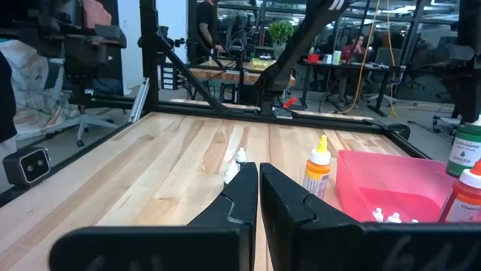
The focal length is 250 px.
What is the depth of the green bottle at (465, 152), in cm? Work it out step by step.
Real span ≈ 8.9 cm
Opposite edges: (459, 174), (477, 114)
Span in pixels = √((477 - 459)² + (174 - 114)²) = 63 px
Depth = focal length · real span / span in pixels = 250 · 8.9 / 63 = 35.3 cm
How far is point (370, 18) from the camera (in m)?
3.782
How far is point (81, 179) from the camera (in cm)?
40.4
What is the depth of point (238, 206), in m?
0.067
